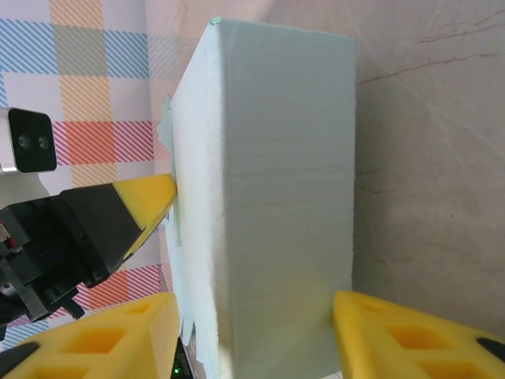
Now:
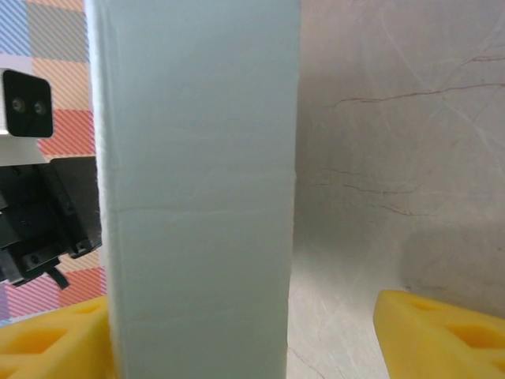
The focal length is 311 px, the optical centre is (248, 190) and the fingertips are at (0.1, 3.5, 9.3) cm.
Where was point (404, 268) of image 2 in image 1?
[378, 243]
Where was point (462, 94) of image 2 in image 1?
[414, 74]
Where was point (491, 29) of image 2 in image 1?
[433, 12]
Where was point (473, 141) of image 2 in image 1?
[425, 117]
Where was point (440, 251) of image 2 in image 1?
[405, 223]
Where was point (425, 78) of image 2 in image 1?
[384, 63]
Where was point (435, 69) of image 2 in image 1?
[392, 54]
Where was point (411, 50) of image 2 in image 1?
[372, 38]
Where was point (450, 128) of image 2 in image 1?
[406, 106]
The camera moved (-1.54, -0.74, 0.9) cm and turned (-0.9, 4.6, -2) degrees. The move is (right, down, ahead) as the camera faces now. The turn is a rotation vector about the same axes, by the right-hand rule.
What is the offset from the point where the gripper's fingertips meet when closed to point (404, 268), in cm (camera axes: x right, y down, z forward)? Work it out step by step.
In image 1: (378, 243)
Lens distortion: small
With the camera's turn undone = (378, 243) rotated by (0.9, -4.6, 2) degrees = (348, 240)
Shift in x = 348 - 404 = -56 px
Pixels from centre = 348 - 248 = 100 px
Depth = (focal length · move right - pixels from centre · move ahead) / shift = (311 · (-1.54) - 100 · 0.9) / (-56) = (-478.94 - 90) / (-56) = -568.94 / (-56) = 10.2 cm
Right of the camera = (x - centre x) · depth / focal length = (404 - 248) · 10.2 / 311 = 5.1 cm
Down from the camera = (y - centre y) · depth / focal length = (268 - 190) · 10.2 / 311 = 2.6 cm
From the fingertips = (right, down, depth) - fingertips = (5.1, 2.6, 10.2) - (0.1, 3.5, 9.3) = (5.0, -0.9, 0.9) cm
Is that point where the fingertips would close? no
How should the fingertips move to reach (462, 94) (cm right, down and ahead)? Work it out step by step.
In image 1: (414, 74)
Lens distortion: small
With the camera's turn undone = (414, 74) rotated by (0.9, -4.6, 2) degrees = (388, 78)
Shift in x = 388 - 462 = -74 px
Pixels from centre = 388 - 248 = 140 px
Depth = (focal length · move right - pixels from centre · move ahead) / shift = (311 · (-1.54) - 140 · 0.9) / (-74) = (-478.94 - 126) / (-74) = -604.94 / (-74) = 8.2 cm
Right of the camera = (x - centre x) · depth / focal length = (462 - 248) · 8.2 / 311 = 5.6 cm
Down from the camera = (y - centre y) · depth / focal length = (94 - 190) · 8.2 / 311 = -2.5 cm
From the fingertips = (right, down, depth) - fingertips = (5.6, -2.5, 8.2) - (0.1, 3.5, 9.3) = (5.5, -6.0, -1.1) cm
Is that point where the fingertips would close? no
